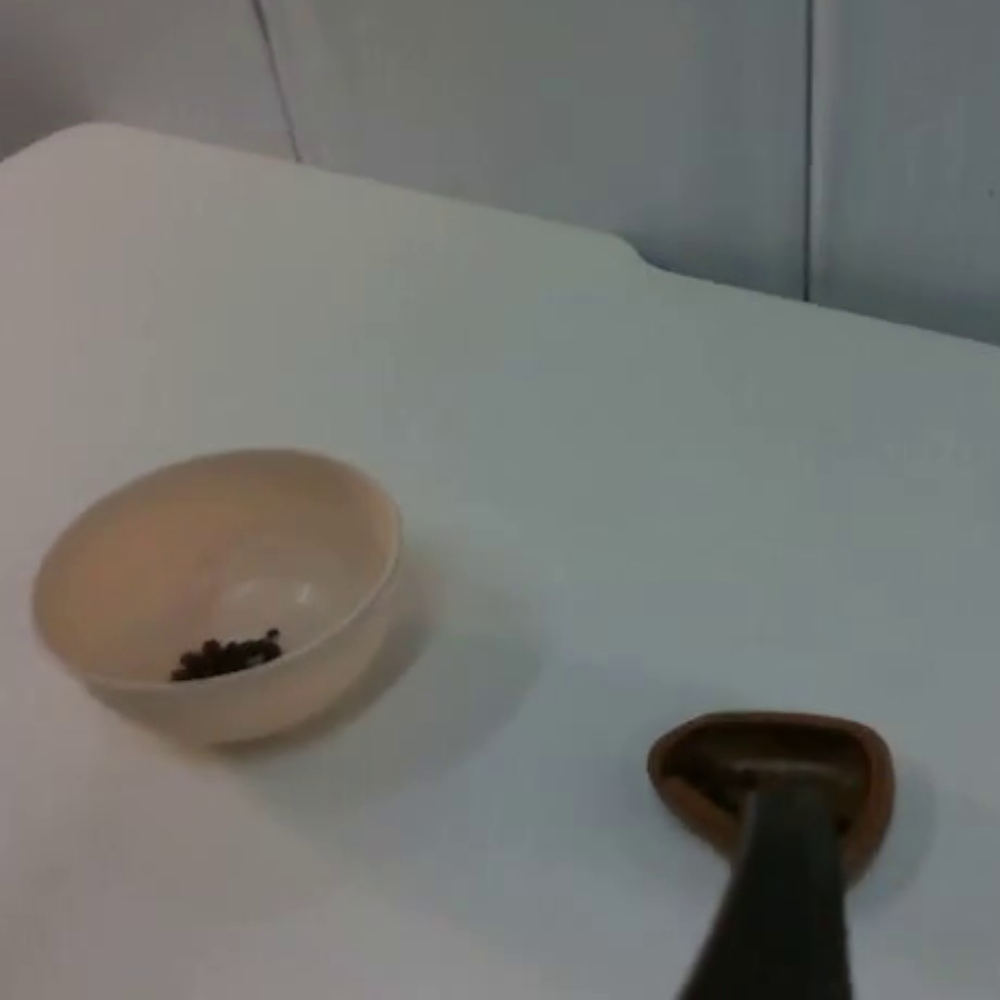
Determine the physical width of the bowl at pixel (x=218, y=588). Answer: Width-wise, the bowl at pixel (x=218, y=588) comes in at 5.5 in.
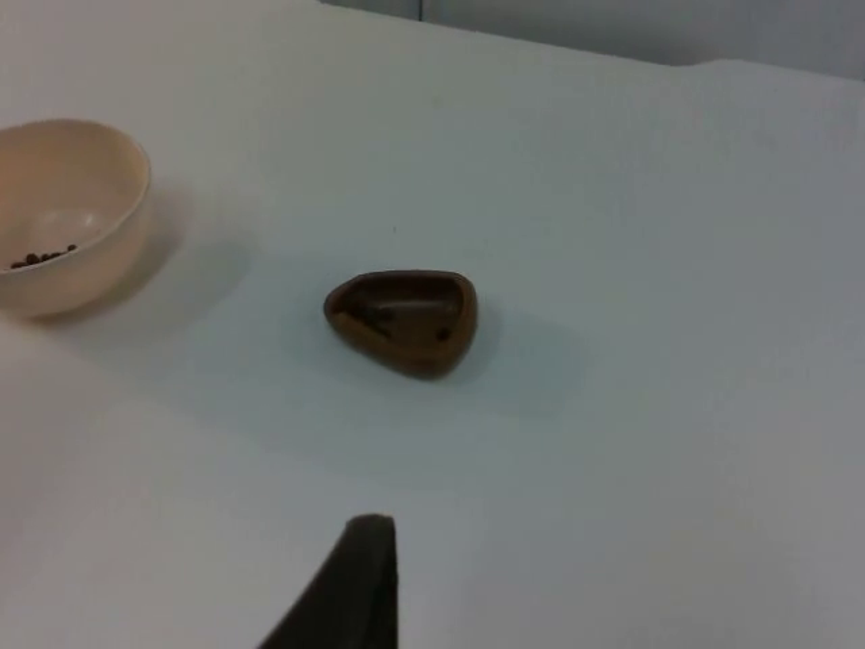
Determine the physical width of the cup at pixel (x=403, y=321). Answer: Width-wise, the cup at pixel (x=403, y=321) comes in at 3.5 in.
